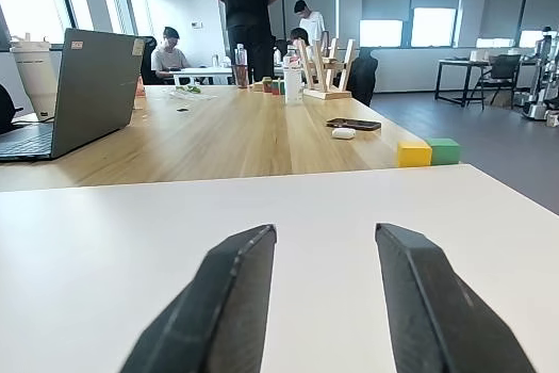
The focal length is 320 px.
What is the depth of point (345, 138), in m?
0.719
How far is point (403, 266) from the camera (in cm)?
7.3
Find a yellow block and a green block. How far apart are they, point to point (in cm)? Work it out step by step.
Yellow block: at (413, 153), depth ≈ 50.8 cm
Green block: at (446, 150), depth ≈ 51.2 cm
Gap across the image ≈ 5.4 cm
Depth gap = 51.2 - 50.8 = 0.4 cm
Straight-line distance = √(gap across the image² + depth gap²) = √(5.4² + 0.4²) = 5.4 cm
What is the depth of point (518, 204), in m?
0.380
